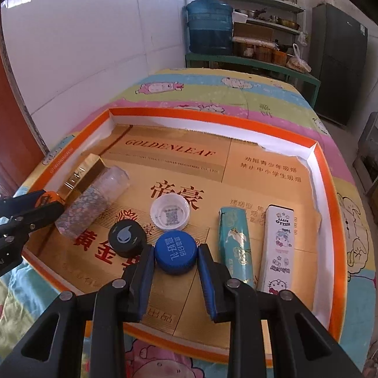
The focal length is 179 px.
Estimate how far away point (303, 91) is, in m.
1.40
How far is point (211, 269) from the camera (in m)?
0.09
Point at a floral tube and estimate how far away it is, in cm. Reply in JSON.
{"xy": [91, 204], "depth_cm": 13.7}
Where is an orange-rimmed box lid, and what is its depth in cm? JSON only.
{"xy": [327, 186], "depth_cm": 12.9}
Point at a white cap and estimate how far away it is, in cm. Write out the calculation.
Location: (169, 215)
Edge pixels: (149, 212), (190, 210)
Size in the image = sqrt((190 - 149)^2 + (212 - 210)^2) = 41 px
Real size: about 3.1 cm
Depth = focal length * real size / size in the image = 179 * 3.1 / 41 = 13.5 cm
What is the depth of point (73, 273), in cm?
12.4
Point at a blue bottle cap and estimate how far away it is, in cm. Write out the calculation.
Location: (176, 253)
Edge pixels: (176, 230), (176, 275)
Size in the image = 275 - 230 = 45 px
Real size: about 3.1 cm
Depth = focal length * real size / size in the image = 179 * 3.1 / 45 = 12.3 cm
